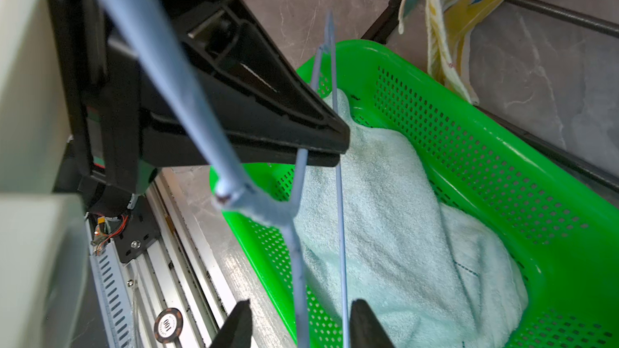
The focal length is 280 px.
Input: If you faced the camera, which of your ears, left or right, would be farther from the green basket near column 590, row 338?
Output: Right
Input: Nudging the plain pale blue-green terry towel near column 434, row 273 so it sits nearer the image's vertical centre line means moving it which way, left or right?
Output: Left
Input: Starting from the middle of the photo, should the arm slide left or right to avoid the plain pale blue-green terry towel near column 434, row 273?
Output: Left
